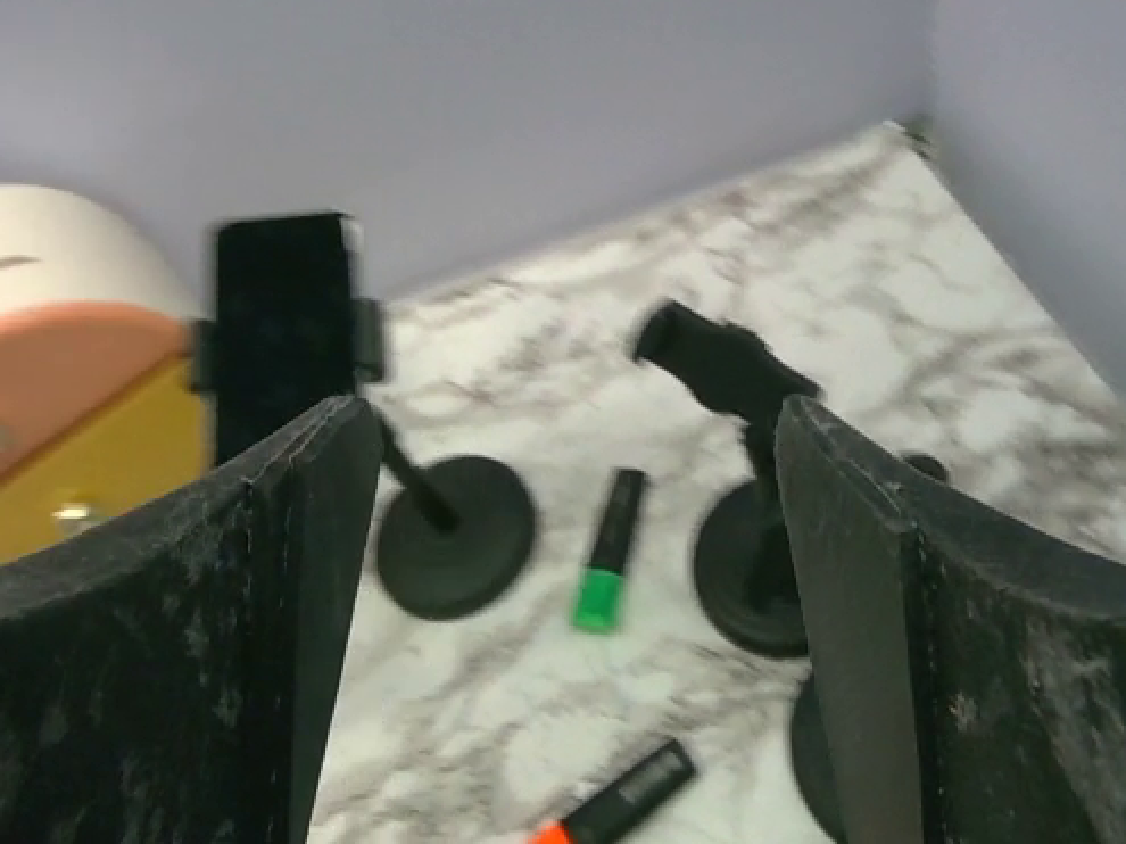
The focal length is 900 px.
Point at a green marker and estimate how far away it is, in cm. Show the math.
Pixel: (603, 581)
Edges: (593, 630), (627, 470)
Apparent size = sqrt((627 - 593)**2 + (630 - 470)**2) = 164 px
Real size ~ 10.2 cm
Distance from the camera = focal length * real size / apparent size = 900 * 10.2 / 164 = 56.0 cm
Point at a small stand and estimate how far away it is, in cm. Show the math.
Pixel: (456, 535)
Edges: (451, 616), (460, 457)
Apparent size = sqrt((460 - 451)**2 + (616 - 457)**2) = 159 px
Real size ~ 10.5 cm
Distance from the camera = focal length * real size / apparent size = 900 * 10.5 / 159 = 59.4 cm
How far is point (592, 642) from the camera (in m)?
0.520
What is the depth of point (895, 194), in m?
0.693
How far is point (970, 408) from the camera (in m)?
0.561
